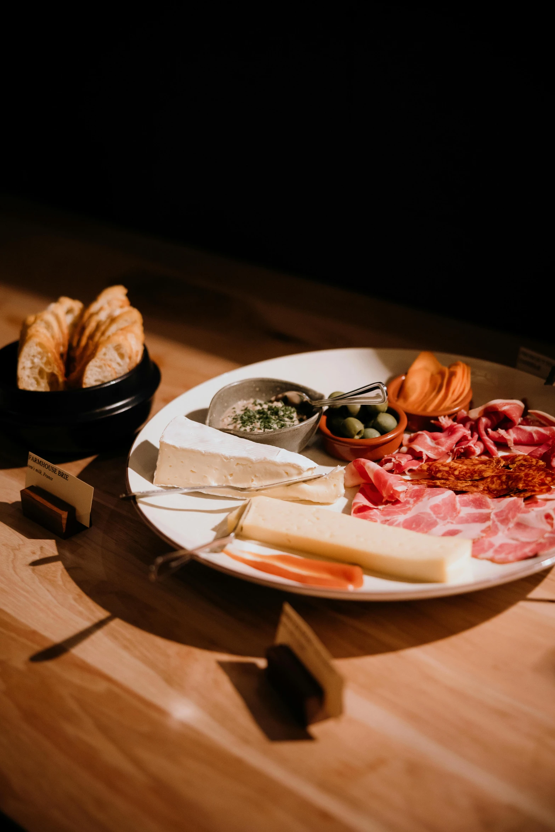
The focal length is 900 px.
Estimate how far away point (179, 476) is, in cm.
58.7
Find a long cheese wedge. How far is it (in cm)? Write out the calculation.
Location: (354, 540)
Opposite edges: (236, 515), (465, 565)
Size in the image = sqrt((465 - 236)^2 + (565 - 515)^2) = 234 px
True size ≈ 13.7 cm
Distance = focal length * true size / size in the image = 900 * 13.7 / 234 = 52.7 cm
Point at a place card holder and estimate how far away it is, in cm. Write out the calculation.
Location: (303, 671)
Opposite edges: (283, 605), (322, 719)
Size in the image = sqrt((322 - 283)^2 + (719 - 605)^2) = 120 px
True size ≈ 6.4 cm
Distance = focal length * true size / size in the image = 900 * 6.4 / 120 = 48.0 cm
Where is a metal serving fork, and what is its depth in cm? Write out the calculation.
Location: (230, 486)
Opposite edges: (120, 495), (324, 475)
Size in the image = sqrt((324 - 120)^2 + (495 - 475)^2) = 205 px
True size ≈ 13.1 cm
Distance = focal length * true size / size in the image = 900 * 13.1 / 205 = 57.5 cm
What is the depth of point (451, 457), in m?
0.629
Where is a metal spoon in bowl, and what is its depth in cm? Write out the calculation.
Location: (338, 399)
Opposite edges: (275, 400), (387, 393)
Size in the image = sqrt((387 - 275)^2 + (400 - 393)^2) = 112 px
True size ≈ 8.0 cm
Distance = focal length * true size / size in the image = 900 * 8.0 / 112 = 64.3 cm
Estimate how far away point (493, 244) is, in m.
0.864
